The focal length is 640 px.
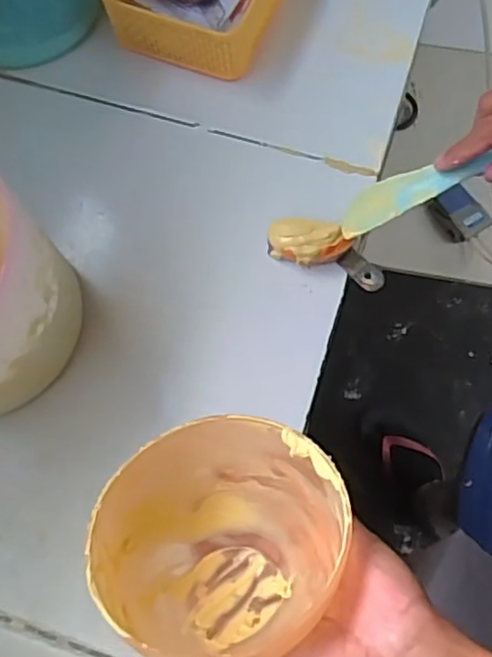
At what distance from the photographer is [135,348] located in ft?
1.720

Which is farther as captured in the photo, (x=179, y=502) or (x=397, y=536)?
(x=397, y=536)

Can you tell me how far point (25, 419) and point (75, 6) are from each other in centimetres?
35.6

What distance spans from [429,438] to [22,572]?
93.7 cm

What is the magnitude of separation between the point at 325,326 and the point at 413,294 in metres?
0.895

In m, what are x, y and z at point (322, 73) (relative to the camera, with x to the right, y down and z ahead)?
(0.071, -0.234, 0.567)

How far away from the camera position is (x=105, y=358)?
1.704 feet

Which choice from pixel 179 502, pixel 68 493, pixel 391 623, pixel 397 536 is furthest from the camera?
pixel 397 536

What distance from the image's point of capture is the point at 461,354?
4.285ft

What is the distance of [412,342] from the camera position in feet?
4.326

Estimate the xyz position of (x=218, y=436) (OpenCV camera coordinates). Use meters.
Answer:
(-0.014, 0.057, 0.357)

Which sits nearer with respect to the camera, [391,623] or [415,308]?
[391,623]

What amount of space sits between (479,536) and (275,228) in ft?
0.854

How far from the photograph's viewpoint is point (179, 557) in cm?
37.2

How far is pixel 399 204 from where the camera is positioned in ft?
1.414

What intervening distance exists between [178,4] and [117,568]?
0.479 meters

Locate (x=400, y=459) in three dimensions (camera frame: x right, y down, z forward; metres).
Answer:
(0.297, 0.245, 1.241)

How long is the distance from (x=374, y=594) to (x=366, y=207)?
0.250 m

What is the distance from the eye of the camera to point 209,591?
365mm

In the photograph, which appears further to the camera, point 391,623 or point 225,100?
point 225,100

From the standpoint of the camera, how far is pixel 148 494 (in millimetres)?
352

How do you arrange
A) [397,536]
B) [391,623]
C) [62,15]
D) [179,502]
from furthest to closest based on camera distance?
[397,536]
[62,15]
[179,502]
[391,623]

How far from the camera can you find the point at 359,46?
57.8 cm
